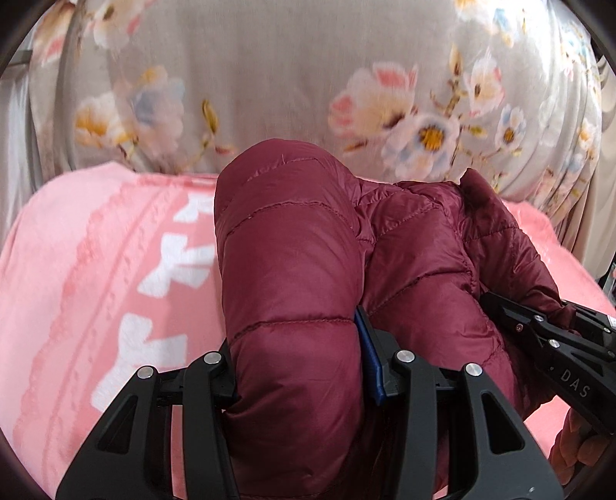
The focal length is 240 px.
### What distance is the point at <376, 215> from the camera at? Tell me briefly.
The depth at the point at <376, 215> is 14.6 cm.

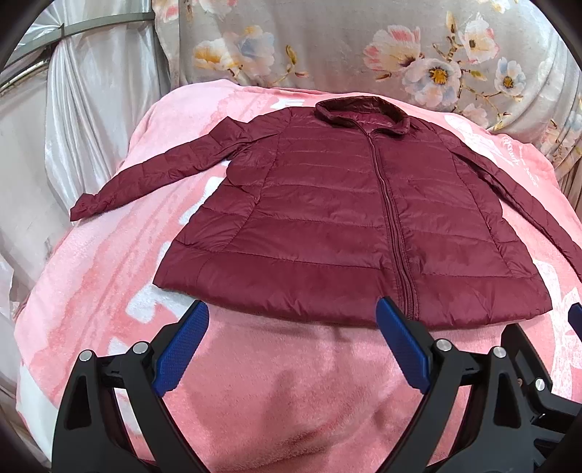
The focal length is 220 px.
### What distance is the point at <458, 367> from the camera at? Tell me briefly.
The depth at the point at <458, 367> is 5.0 cm.

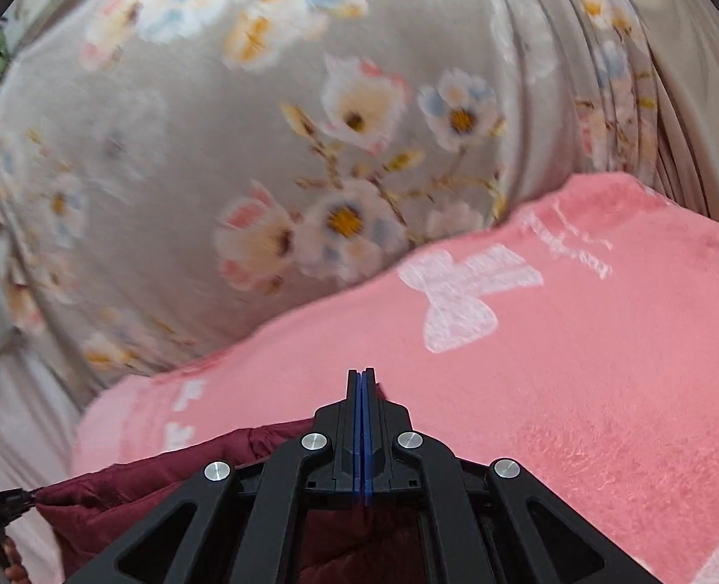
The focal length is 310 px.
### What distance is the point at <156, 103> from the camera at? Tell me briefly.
The depth at the point at <156, 103> is 37.2 cm.

